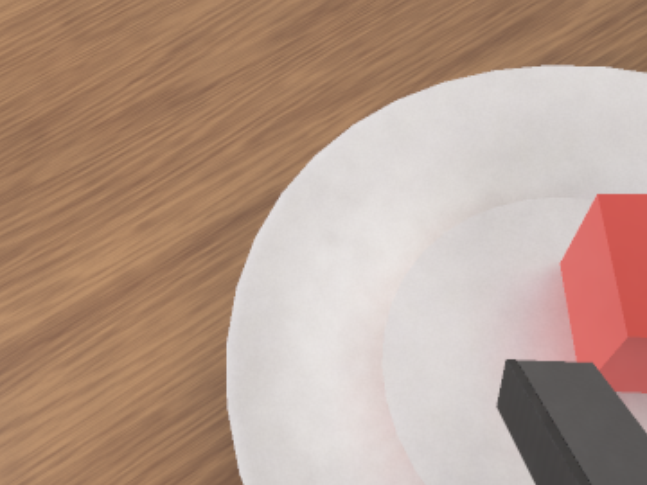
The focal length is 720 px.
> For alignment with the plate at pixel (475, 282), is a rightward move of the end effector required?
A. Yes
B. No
A
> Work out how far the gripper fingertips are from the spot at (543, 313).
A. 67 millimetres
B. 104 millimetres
B
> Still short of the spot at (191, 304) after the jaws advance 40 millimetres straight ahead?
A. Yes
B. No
A
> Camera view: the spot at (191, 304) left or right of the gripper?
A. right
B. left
B
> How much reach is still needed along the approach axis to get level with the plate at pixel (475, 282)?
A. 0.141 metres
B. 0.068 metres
B
